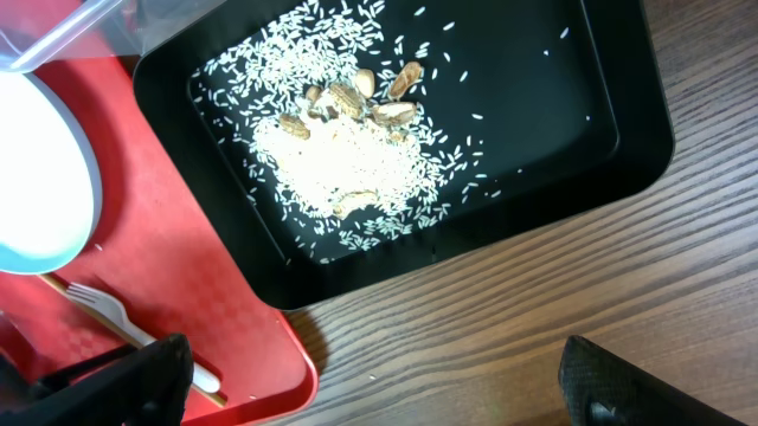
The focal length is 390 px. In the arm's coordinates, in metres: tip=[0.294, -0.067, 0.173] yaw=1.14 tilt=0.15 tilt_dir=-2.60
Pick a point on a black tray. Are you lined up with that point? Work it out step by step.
Black tray: pixel (575, 126)
Going straight down, the gripper lands at: (408, 174)
Gap right in the picture ≈ 0.103 m
Gap up in the picture ≈ 0.035 m
Picture right, in the arm's axes = (cos(yaw), sin(yaw)) = (cos(1.14), sin(1.14)) = (0.418, 0.909)
Picture up, in the arm's axes = (-sin(yaw), cos(yaw)) = (-0.909, 0.418)
Move = gap right * picture right + gap up * picture up = 0.103 * (0.418, 0.909) + 0.035 * (-0.909, 0.418) = (0.011, 0.108) m
Goal = tip + move = (0.294, -0.067) + (0.011, 0.108) = (0.305, 0.041) m
Distance to move = sqrt(0.011^2 + 0.108^2) = 0.109 m
Lined up (within 0.02 m)? 0.109 >= 0.02, so no
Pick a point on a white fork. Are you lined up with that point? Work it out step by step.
White fork: pixel (88, 296)
Going straight down, the gripper lands at: (408, 174)
Gap right in the picture ≈ -0.283 m
Gap up in the picture ≈ -0.121 m
Picture right, in the arm's axes = (cos(yaw), sin(yaw)) = (cos(1.14), sin(1.14)) = (0.418, 0.909)
Picture up, in the arm's axes = (-sin(yaw), cos(yaw)) = (-0.909, 0.418)
Move = gap right * picture right + gap up * picture up = -0.283 * (0.418, 0.909) + (-0.121) * (-0.909, 0.418) = (-0.008, -0.308) m
Goal = tip + move = (0.294, -0.067) + (-0.008, -0.308) = (0.286, -0.375) m
Distance to move = sqrt((-0.008)^2 + (-0.308)^2) = 0.308 m
Lined up (within 0.02 m)? 0.308 >= 0.02, so no
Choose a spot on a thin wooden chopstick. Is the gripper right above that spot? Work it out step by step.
Thin wooden chopstick: pixel (45, 277)
Going straight down, the gripper lands at: (408, 174)
Gap right in the picture ≈ -0.321 m
Gap up in the picture ≈ -0.106 m
Picture right, in the arm's axes = (cos(yaw), sin(yaw)) = (cos(1.14), sin(1.14)) = (0.418, 0.909)
Picture up, in the arm's axes = (-sin(yaw), cos(yaw)) = (-0.909, 0.418)
Move = gap right * picture right + gap up * picture up = -0.321 * (0.418, 0.909) + (-0.106) * (-0.909, 0.418) = (-0.038, -0.336) m
Goal = tip + move = (0.294, -0.067) + (-0.038, -0.336) = (0.256, -0.403) m
Distance to move = sqrt((-0.038)^2 + (-0.336)^2) = 0.338 m
Lined up (within 0.02 m)? 0.338 >= 0.02, so no
